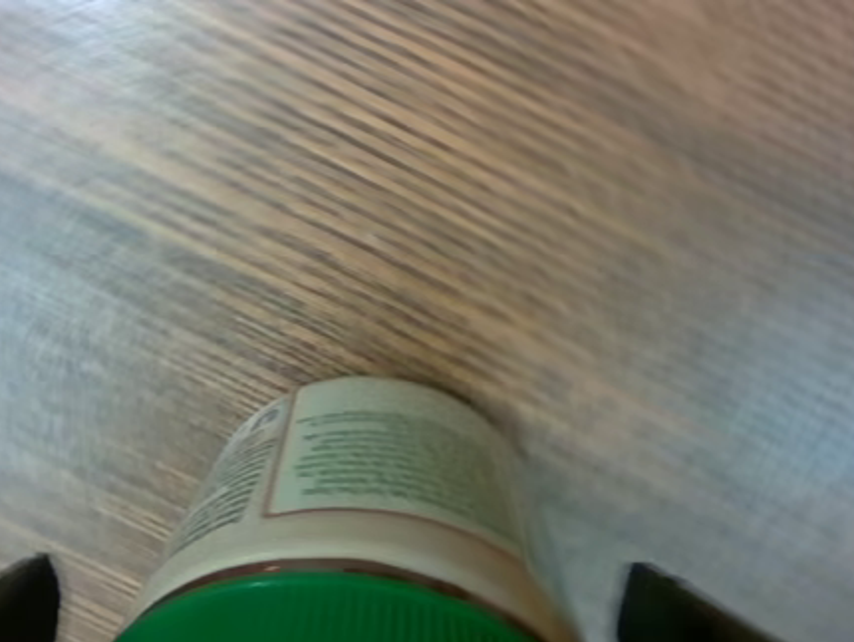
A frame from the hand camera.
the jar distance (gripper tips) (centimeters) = 3.1
